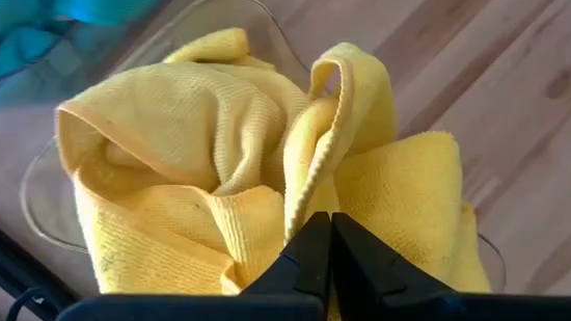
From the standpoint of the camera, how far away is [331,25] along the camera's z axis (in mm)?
297

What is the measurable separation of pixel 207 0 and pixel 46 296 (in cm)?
27.1

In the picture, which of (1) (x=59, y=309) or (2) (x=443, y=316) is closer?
(2) (x=443, y=316)

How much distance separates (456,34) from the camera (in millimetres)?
307

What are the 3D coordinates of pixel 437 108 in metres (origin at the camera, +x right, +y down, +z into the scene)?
(0.142, -0.048, 0.308)

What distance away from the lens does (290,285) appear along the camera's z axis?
61 millimetres

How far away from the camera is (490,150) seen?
12.36 inches

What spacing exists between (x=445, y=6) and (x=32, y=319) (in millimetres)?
442

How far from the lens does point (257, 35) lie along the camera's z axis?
291 mm

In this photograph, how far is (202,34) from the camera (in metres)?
0.287

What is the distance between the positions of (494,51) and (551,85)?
0.231 ft

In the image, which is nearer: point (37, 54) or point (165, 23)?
point (37, 54)

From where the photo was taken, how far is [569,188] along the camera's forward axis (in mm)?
323

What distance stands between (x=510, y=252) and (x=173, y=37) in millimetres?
372

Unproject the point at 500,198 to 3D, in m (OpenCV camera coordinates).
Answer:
(0.212, 0.038, 0.317)

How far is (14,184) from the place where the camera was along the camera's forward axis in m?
0.277

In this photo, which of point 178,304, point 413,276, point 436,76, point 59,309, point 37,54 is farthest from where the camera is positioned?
point 436,76
